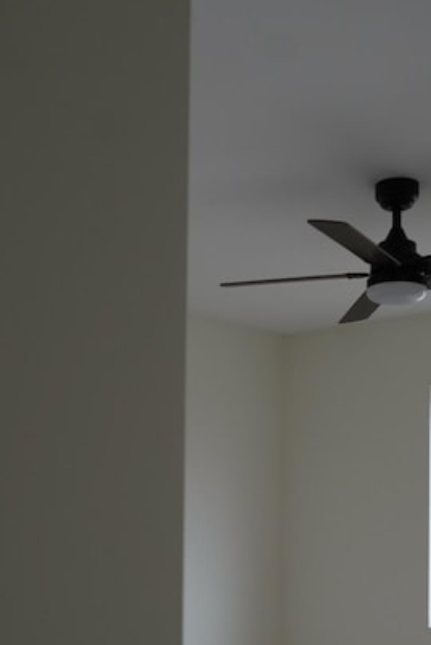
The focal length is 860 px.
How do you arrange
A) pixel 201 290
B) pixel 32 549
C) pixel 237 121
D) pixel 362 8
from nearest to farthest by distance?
1. pixel 32 549
2. pixel 362 8
3. pixel 237 121
4. pixel 201 290

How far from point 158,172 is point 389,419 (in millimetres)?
3889

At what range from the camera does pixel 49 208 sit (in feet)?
2.84

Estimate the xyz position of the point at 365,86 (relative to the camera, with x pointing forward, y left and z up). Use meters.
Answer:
(2.31, -0.38, 0.57)

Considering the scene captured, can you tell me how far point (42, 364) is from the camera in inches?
32.5

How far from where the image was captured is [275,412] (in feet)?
16.9

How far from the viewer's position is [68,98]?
0.91 meters

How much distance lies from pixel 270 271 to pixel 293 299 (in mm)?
360

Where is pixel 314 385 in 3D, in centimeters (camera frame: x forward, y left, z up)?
(507, -58, -38)

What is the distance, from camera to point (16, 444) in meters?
0.79

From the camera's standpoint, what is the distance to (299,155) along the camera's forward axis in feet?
8.96

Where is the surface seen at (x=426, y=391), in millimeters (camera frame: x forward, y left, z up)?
(4553, -1123, -375)

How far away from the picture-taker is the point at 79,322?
2.85ft

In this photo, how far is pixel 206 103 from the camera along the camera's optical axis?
7.95 ft

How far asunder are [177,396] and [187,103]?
0.34 metres

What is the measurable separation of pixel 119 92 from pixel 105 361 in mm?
286

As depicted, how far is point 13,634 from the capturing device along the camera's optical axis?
754 millimetres

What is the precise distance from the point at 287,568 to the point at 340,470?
71 cm

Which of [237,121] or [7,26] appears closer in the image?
[7,26]

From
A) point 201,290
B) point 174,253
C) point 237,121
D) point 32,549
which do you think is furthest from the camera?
point 201,290

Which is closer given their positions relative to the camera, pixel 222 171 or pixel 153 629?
pixel 153 629

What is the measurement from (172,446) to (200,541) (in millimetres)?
3731

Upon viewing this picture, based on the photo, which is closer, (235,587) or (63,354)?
(63,354)
